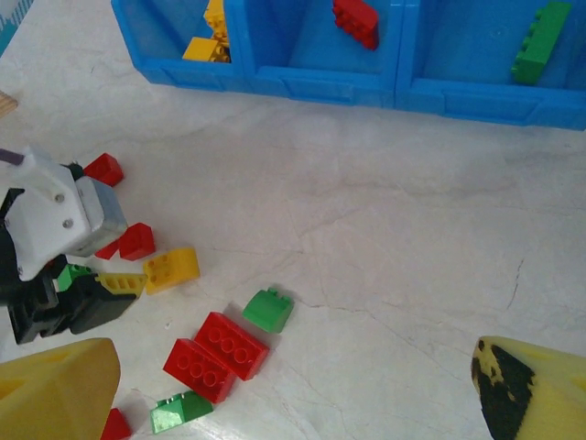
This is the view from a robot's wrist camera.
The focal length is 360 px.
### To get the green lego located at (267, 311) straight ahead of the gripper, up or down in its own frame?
Move the gripper down.

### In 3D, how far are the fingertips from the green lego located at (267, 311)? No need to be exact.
Close to 9 inches.

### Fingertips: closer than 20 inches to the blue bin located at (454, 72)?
Yes

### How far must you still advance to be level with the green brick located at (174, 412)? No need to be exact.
Around 5 inches forward.

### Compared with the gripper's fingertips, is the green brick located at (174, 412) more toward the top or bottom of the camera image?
The green brick located at (174, 412) is nearer the bottom of the camera image than the gripper's fingertips.

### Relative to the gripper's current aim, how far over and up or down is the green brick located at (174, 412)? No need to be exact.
Shift it 4 inches left and 8 inches down.

